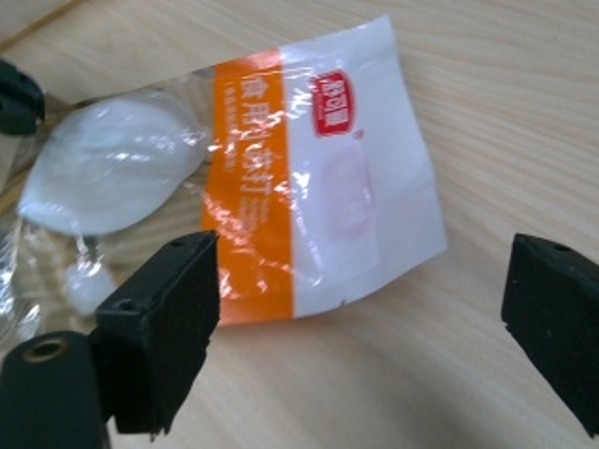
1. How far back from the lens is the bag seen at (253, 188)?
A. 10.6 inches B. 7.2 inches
B. 7.2 inches
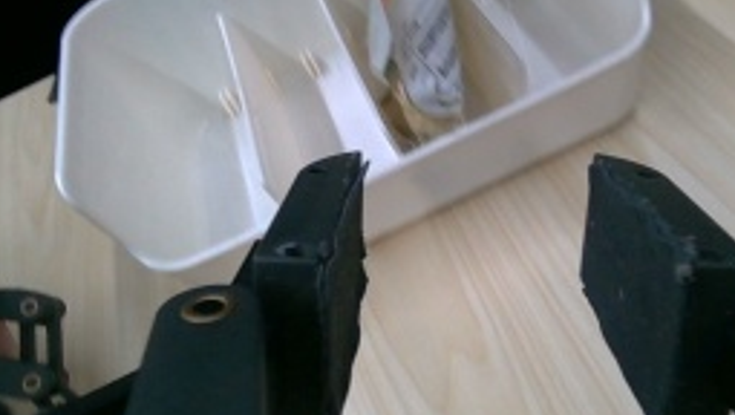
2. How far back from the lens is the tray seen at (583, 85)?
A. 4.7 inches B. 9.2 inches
B. 9.2 inches
